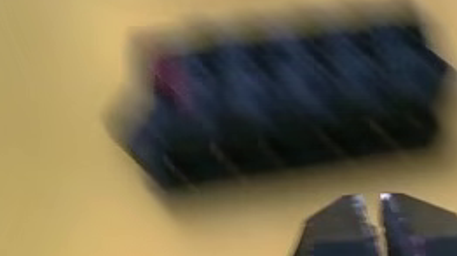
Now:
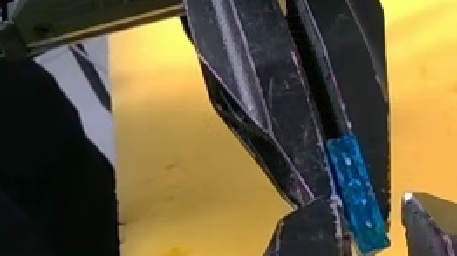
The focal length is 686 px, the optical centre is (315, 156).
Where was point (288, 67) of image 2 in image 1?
moved
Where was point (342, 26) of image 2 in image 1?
moved
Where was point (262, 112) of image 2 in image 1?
moved
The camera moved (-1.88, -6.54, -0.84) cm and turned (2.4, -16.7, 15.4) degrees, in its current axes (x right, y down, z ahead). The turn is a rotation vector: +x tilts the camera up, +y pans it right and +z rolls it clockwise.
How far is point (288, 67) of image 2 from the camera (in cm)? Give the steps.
In image 1: it moved, so can't triangulate
Depth by eye ≈ 11.4 cm
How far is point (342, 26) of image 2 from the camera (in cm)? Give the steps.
In image 1: it moved, so can't triangulate
Depth by eye ≈ 12.0 cm
